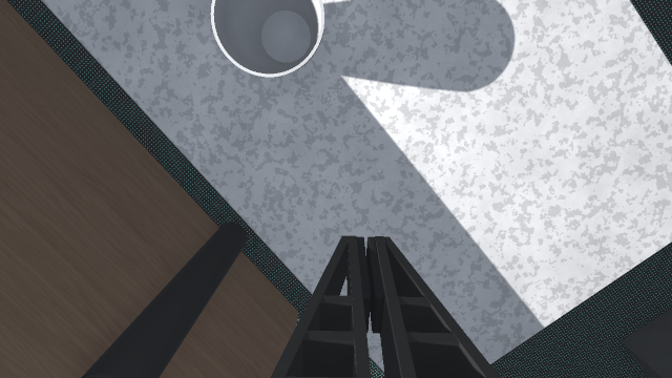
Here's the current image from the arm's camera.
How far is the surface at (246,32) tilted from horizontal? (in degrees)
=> 79
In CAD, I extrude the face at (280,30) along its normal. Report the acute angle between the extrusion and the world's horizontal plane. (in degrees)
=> 90
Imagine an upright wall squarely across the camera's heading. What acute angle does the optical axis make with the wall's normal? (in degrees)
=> 77
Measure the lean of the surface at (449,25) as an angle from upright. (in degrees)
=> 90
